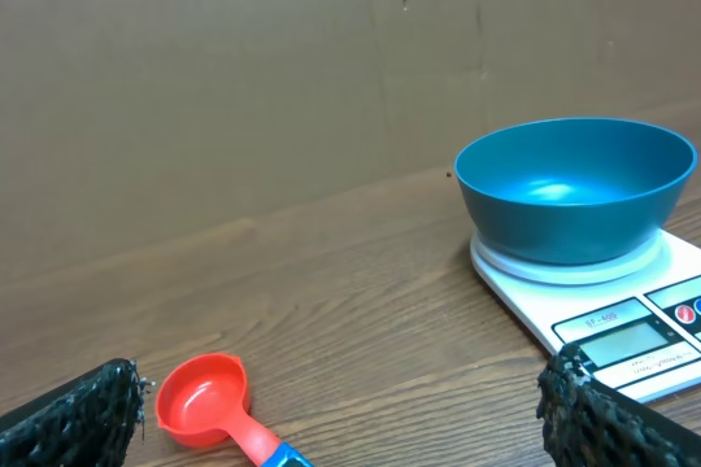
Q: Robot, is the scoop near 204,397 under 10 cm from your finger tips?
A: No
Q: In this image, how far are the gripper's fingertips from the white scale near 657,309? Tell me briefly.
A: Looks like 29 cm.
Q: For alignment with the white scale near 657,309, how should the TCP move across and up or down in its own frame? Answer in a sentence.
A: Move the gripper 21 cm right and 10 cm down.
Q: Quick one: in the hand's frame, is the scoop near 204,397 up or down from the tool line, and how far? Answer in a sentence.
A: The up/down offset of the scoop near 204,397 from the tool axis, in gripper coordinates, is 18 cm down.
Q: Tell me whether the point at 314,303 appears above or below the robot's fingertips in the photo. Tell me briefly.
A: In the photo, the point at 314,303 is above the robot's fingertips.
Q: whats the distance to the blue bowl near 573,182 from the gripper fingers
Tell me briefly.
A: Something like 38 cm.
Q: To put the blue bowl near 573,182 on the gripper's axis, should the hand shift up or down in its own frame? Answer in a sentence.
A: In gripper coordinates, the vertical direction toward the blue bowl near 573,182 is down.
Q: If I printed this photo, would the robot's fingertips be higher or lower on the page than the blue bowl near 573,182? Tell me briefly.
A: The robot's fingertips are lower in the photo.
